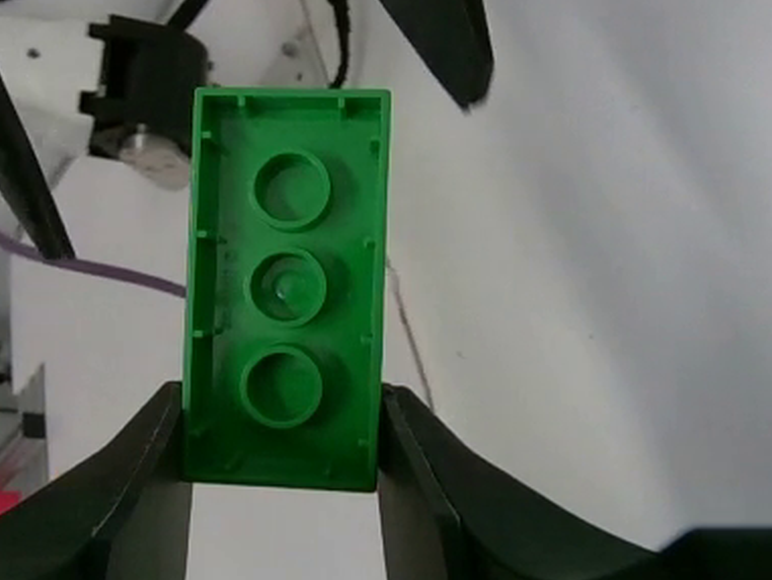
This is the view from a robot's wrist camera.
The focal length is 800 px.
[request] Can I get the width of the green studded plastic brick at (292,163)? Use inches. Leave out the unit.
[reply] 1.2
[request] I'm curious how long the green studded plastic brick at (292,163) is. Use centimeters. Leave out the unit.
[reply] 6.3
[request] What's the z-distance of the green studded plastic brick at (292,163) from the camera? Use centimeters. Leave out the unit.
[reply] 13.1
